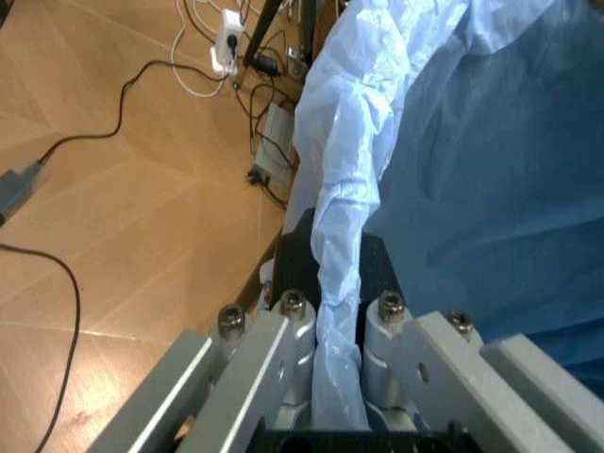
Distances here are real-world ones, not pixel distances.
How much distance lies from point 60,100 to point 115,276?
437 mm

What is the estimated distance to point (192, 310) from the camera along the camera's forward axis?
83.4cm

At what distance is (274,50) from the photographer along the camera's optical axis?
54.03 inches

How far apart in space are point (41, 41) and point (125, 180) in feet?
1.37

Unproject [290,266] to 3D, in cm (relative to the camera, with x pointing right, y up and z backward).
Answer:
(-0.4, -1.0, -10.9)

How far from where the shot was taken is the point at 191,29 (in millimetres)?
1201

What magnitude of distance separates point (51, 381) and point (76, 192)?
35.7 cm

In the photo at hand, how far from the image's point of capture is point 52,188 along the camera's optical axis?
30.65 inches

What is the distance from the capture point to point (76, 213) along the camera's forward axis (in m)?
0.79

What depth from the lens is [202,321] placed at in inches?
32.92

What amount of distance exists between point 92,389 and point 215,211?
468 millimetres

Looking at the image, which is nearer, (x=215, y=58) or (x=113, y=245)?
(x=113, y=245)

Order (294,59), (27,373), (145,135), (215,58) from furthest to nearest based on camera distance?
1. (294,59)
2. (215,58)
3. (145,135)
4. (27,373)

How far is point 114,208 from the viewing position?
0.83 metres

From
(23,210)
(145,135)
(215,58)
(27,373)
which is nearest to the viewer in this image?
(27,373)

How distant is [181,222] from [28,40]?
59.9 cm

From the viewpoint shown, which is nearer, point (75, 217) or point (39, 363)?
point (39, 363)

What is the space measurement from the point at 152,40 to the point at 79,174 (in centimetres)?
48.8

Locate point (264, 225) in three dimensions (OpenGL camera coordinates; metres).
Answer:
(-0.126, 0.008, -1.036)

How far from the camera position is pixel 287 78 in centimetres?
135.8

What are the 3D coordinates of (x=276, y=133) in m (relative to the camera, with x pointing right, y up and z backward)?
(-0.093, 0.265, -1.139)

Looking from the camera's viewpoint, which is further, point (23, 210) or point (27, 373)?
point (23, 210)

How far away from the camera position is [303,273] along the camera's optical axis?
0.353 feet
